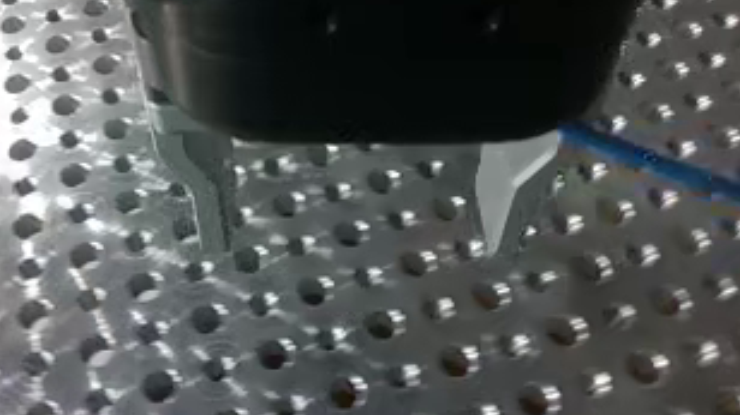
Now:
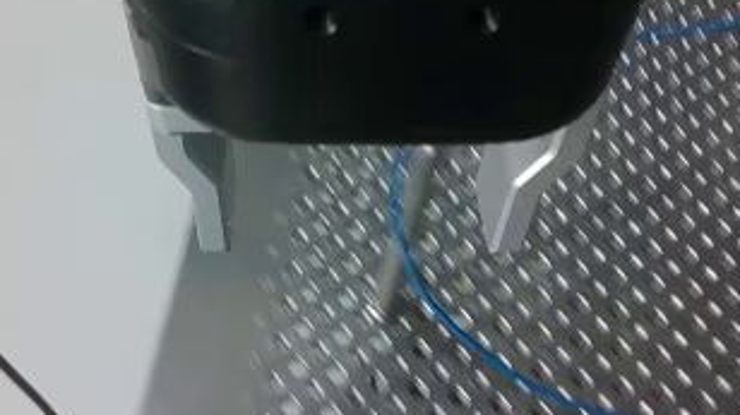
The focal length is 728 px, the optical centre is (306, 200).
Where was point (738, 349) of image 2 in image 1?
[738, 121]
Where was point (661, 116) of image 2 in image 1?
out of view
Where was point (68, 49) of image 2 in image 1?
out of view
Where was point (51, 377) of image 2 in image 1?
out of view
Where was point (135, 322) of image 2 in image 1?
out of view
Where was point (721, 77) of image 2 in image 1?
out of view
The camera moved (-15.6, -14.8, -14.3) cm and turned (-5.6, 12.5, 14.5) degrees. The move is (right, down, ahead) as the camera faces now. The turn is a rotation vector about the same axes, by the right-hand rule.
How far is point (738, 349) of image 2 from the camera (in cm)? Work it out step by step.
In image 1: (738, 121)
Lens distortion: small
Corrected for the turn = (738, 121) rotated by (5.6, -12.5, -14.5) degrees = (515, -20)
Shift in y = -20 - 349 = -369 px
Pixels from centre = -20 - 200 = -220 px
Depth = (focal length · move down - pixels from centre · move ahead) / shift = (728 · (-14.8) - (-220) · (-14.3)) / (-369) = (-10774.4 - 3146) / (-369) = -13920.4 / (-369) = 37.7 cm
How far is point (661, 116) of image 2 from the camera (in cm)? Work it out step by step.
In image 1: out of view, so can't triangulate
Estimated depth ≈ 44.5 cm
